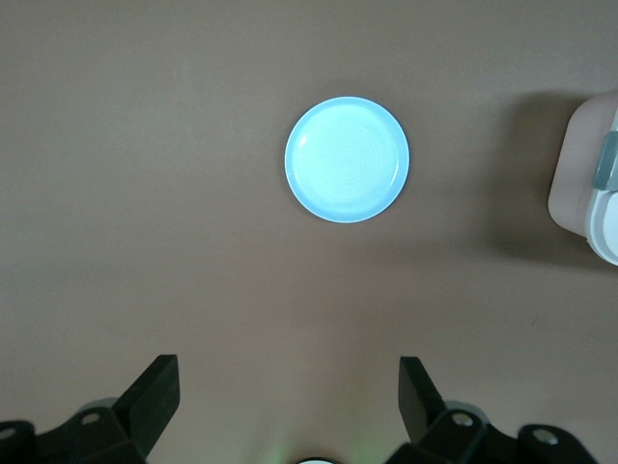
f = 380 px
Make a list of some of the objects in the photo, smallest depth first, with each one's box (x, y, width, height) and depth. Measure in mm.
1. white plastic container: [548, 92, 70, 173]; 466 mm
2. light blue plate: [285, 97, 124, 126]; 572 mm

